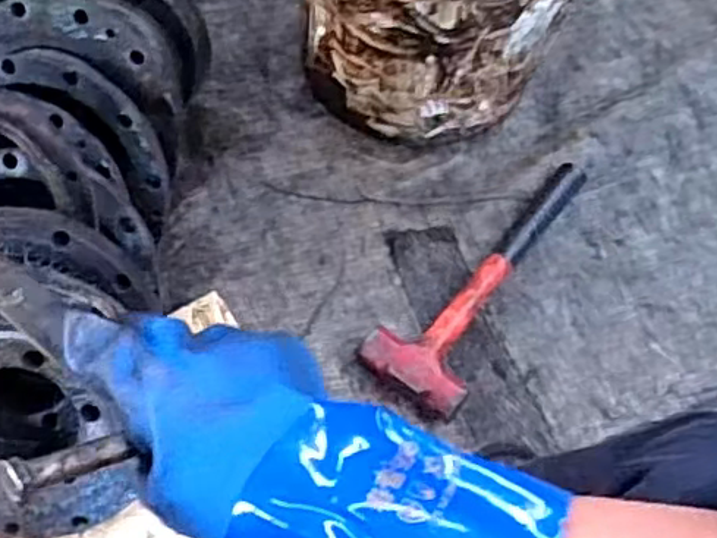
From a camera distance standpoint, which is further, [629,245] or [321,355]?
[629,245]

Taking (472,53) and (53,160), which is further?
(472,53)

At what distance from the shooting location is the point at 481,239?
34.46 inches

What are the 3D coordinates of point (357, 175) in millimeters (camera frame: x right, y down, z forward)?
(-5, -98, 894)

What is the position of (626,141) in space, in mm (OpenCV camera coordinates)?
(269, -133, 931)

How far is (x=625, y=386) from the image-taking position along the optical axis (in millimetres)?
835

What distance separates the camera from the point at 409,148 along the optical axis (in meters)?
0.91

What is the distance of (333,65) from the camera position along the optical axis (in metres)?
0.86

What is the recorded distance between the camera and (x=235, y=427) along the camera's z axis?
1.084ft

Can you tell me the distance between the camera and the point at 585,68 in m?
0.97

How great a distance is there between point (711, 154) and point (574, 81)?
156mm

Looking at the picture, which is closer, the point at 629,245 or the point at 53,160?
the point at 53,160

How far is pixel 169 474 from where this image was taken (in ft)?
1.05

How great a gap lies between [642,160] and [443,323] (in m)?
0.28

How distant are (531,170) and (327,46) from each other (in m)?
0.25

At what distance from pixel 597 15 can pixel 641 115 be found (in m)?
0.13

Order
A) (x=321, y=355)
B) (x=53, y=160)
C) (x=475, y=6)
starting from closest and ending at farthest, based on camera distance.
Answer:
(x=53, y=160), (x=475, y=6), (x=321, y=355)

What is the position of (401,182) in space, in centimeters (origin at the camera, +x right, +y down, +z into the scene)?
(4.0, -9.0, 89.6)

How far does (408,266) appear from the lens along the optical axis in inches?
33.94

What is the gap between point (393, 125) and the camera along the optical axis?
2.919ft

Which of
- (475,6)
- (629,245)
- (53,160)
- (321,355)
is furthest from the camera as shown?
(629,245)

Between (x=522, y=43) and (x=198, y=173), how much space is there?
33.5cm

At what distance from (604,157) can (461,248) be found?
180 millimetres
